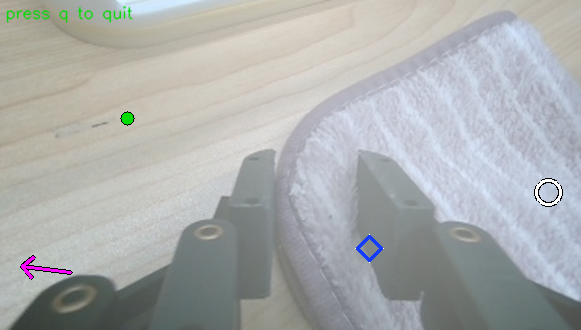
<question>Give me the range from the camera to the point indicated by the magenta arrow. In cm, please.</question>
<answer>8.9 cm</answer>
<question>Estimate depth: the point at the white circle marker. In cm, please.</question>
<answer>12.6 cm</answer>
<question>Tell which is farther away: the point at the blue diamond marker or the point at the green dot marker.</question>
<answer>the point at the green dot marker</answer>
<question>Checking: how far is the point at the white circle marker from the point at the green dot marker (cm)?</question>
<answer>15.4 cm</answer>
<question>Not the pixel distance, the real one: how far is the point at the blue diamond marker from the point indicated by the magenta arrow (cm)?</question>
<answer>9.1 cm</answer>
